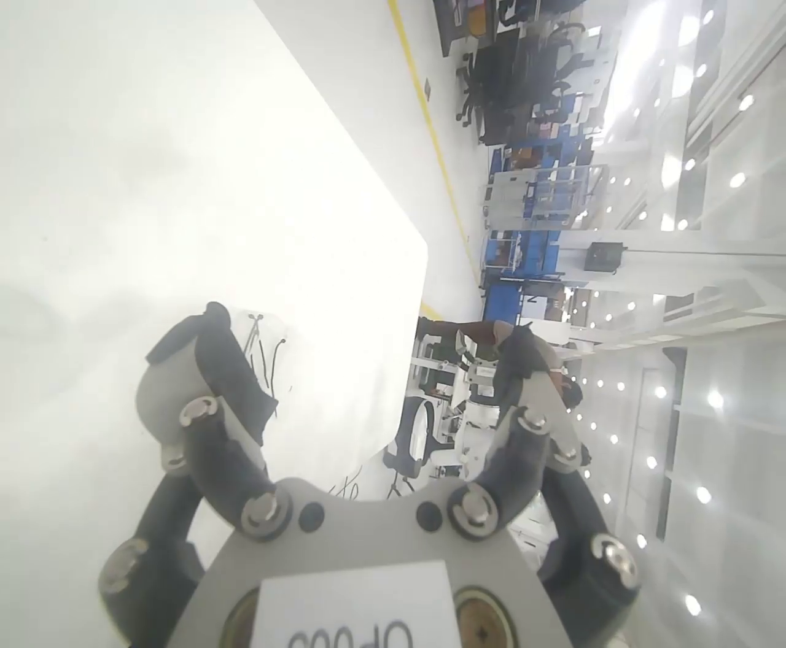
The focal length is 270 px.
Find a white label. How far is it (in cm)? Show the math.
Pixel: (394, 606)
Edge pixels: (258, 604), (453, 604)
Apparent size = 453 - 258 = 195 px
Physical size ≈ 3.3 cm
Depth = focal length * physical size / apparent size = 270 * 3.3 / 195 = 4.6 cm
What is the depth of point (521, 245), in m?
5.164
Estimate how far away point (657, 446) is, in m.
4.338
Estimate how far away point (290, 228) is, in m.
0.343
